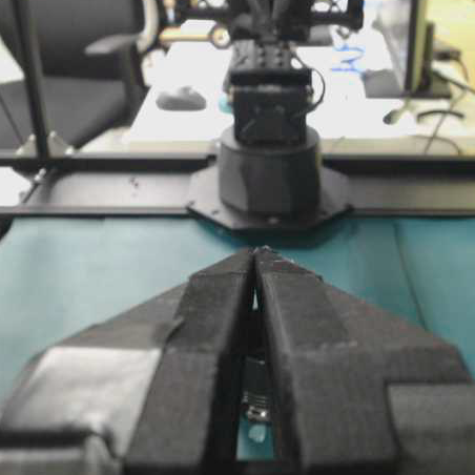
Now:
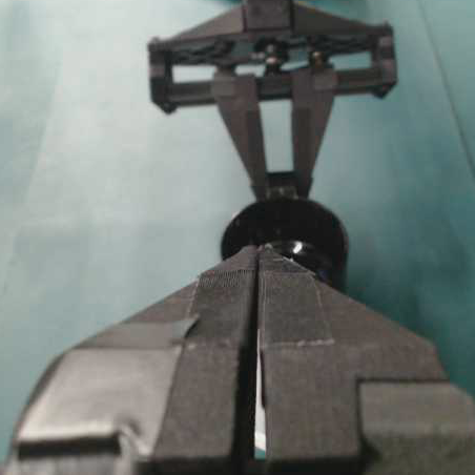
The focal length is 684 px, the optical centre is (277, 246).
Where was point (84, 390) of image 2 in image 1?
on the gripper
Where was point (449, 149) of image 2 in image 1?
hidden
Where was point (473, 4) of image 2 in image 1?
[452, 264]
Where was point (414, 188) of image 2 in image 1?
hidden
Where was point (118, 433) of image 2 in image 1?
on the gripper
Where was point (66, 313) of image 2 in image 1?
out of view
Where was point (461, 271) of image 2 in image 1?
out of view
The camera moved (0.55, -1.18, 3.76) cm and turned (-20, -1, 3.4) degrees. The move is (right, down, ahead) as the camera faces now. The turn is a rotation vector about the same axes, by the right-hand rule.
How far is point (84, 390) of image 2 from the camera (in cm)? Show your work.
Same point in image 1: it moves with the camera, so can't triangulate
Estimated depth ≈ 7.2 cm
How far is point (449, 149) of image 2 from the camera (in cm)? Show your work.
Same point in image 1: hidden, so can't triangulate
Estimated depth ≈ 52.4 cm
